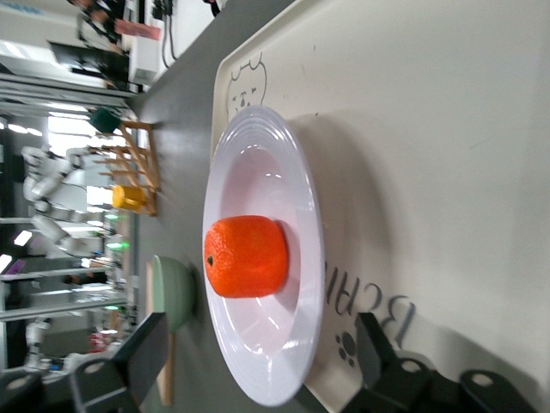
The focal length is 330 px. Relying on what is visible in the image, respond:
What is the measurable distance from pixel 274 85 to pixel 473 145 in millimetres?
189

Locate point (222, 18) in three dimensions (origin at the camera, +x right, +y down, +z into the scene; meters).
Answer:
(-0.072, -0.247, 0.431)

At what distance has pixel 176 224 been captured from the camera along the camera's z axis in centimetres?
68.2

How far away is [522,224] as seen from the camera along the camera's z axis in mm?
115

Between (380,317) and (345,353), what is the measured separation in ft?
0.136

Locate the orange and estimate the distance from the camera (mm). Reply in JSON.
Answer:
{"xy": [247, 256], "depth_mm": 233}

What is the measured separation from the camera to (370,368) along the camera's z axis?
0.402 feet

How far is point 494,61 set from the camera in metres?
0.124

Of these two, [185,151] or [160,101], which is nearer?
[185,151]

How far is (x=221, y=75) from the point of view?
39.4 centimetres

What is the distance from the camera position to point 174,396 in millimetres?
681

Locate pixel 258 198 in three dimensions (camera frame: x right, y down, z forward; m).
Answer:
(-0.017, -0.009, 0.301)

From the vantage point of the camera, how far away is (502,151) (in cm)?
12.1

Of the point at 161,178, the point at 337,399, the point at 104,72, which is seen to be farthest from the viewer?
the point at 104,72

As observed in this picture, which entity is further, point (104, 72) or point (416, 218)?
point (104, 72)

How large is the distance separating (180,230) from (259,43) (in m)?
0.429

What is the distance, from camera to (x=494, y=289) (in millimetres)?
123

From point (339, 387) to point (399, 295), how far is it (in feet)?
0.265
